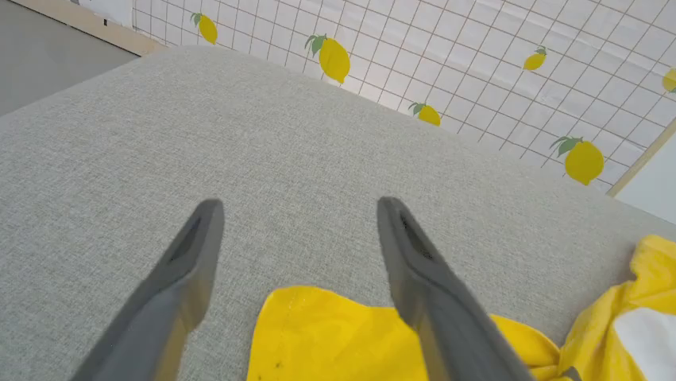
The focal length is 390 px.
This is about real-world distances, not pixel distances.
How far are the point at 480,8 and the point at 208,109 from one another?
0.68 m

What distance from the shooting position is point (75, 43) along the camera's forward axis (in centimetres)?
101.0

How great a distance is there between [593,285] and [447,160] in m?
0.14

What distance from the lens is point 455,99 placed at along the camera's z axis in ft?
2.94

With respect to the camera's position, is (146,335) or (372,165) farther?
(372,165)

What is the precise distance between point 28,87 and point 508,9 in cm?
106.8

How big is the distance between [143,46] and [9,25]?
428 mm

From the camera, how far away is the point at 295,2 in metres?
0.86

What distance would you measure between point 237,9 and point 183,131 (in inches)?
29.43

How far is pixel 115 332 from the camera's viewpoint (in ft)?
0.21

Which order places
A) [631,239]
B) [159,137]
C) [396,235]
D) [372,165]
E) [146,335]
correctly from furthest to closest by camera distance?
[631,239]
[372,165]
[159,137]
[396,235]
[146,335]

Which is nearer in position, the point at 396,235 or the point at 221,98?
the point at 396,235

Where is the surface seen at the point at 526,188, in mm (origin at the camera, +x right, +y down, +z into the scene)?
(162, -2, 360)

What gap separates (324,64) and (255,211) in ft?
2.49

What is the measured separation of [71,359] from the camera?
145 millimetres

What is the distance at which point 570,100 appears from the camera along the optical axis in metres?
0.84

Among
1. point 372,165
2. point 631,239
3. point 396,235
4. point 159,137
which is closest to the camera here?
point 396,235

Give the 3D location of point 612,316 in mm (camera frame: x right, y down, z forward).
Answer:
(145, 67, 223)

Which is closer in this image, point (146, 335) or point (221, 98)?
point (146, 335)

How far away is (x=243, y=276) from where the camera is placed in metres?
0.20

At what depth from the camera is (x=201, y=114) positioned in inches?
11.72

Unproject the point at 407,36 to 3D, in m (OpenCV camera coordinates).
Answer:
(0.146, -0.330, 0.846)

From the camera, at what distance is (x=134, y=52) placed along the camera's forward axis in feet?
3.40
